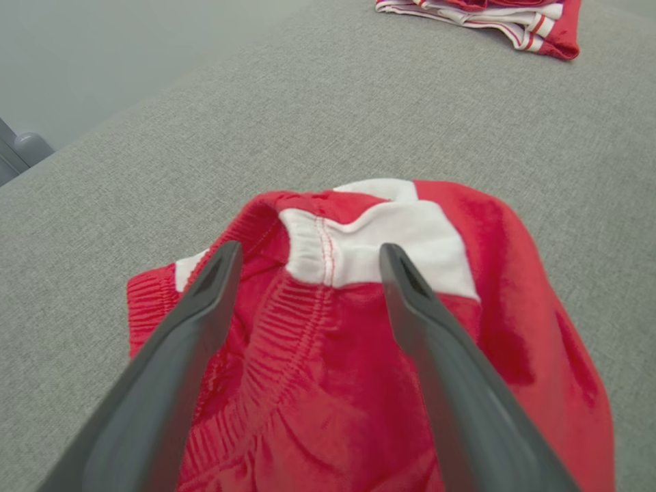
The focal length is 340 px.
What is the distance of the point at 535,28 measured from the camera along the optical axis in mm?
285

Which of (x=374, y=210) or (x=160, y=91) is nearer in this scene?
(x=374, y=210)

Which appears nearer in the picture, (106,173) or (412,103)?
(106,173)

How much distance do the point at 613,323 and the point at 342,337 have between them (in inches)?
6.26

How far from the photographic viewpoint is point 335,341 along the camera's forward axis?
0.094 m

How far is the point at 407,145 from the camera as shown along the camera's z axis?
0.745 feet

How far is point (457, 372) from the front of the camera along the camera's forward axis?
6.7 cm

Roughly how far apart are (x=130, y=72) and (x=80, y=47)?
3.31 inches

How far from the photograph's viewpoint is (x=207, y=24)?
58.6 centimetres

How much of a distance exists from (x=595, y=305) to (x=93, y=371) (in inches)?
9.83

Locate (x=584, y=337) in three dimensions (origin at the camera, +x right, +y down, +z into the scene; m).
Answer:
(0.124, 0.044, 0.168)

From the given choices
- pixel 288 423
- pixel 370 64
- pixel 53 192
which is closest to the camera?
pixel 288 423

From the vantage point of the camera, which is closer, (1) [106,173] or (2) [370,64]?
(1) [106,173]

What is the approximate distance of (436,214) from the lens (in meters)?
0.113

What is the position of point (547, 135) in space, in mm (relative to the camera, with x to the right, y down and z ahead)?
(152, -77, 238)

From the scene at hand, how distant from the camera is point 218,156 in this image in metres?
0.223

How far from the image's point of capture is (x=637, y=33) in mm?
328

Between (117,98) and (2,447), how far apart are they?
57.3 cm

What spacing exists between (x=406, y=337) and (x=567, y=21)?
364 millimetres

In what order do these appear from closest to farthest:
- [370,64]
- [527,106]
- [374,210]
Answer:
[374,210] < [527,106] < [370,64]

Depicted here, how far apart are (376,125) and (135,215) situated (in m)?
0.173

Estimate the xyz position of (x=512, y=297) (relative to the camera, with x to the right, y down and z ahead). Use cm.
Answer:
(5.7, 1.6, 10.9)

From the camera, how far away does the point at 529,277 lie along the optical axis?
0.111m
